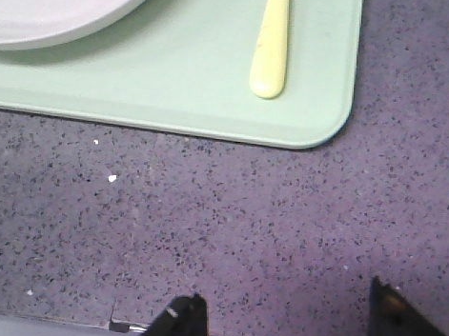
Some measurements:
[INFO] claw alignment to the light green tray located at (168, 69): Left 76 mm, then up 42 mm.
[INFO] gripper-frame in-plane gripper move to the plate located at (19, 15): Left 178 mm, then up 75 mm.
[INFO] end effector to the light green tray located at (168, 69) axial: 223 mm.
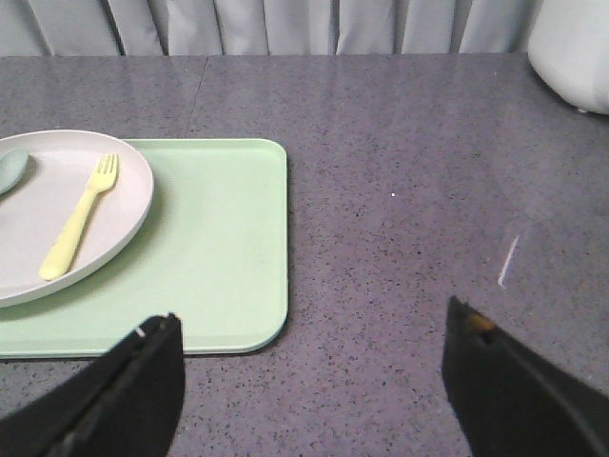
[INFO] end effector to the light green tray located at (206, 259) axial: 268 mm.
